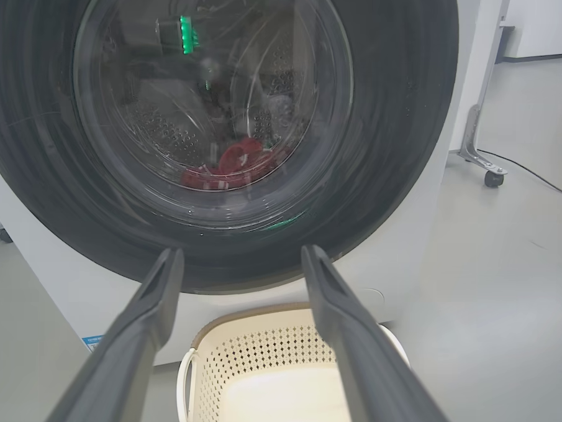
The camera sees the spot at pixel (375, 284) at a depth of 469 mm.
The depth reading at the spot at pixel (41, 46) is 229 mm.
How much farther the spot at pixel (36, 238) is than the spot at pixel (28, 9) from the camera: 105 mm.
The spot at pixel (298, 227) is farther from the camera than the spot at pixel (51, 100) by 128 mm.
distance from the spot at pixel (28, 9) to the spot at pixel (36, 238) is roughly 238 mm
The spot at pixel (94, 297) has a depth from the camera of 376 mm.
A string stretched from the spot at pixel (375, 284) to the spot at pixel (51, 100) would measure 464 mm.
